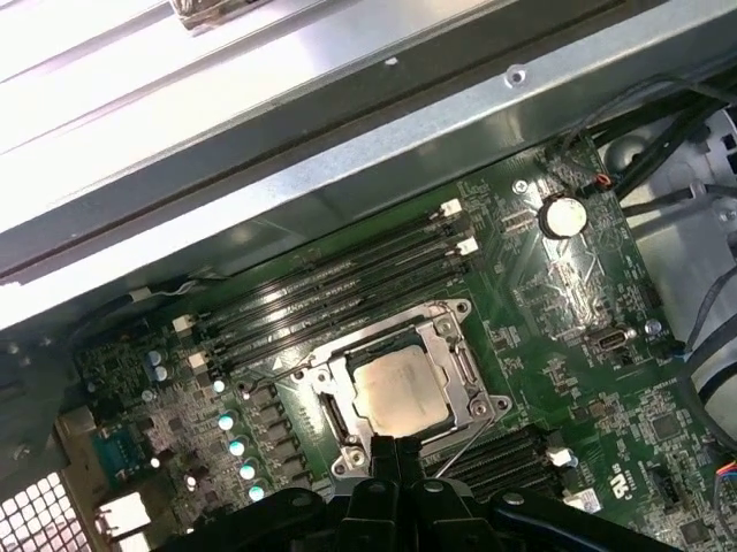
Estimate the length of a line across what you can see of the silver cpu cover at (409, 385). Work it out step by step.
True size ≈ 8.2 cm
Endpoints: (328, 418), (472, 360)
Size in pixels = √((472 − 328)² + (418 − 360)²) = 155 px
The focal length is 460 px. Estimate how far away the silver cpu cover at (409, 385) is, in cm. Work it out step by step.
Distance = focal length × true size ÷ size in pixels = 460 × 8.2 ÷ 155 = 24.3 cm
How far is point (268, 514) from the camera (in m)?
0.10
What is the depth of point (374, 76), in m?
0.09
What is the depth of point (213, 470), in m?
0.25
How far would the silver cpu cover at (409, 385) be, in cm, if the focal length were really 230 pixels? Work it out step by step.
Distance = focal length × true size ÷ size in pixels = 230 × 8.2 ÷ 155 = 12.2 cm
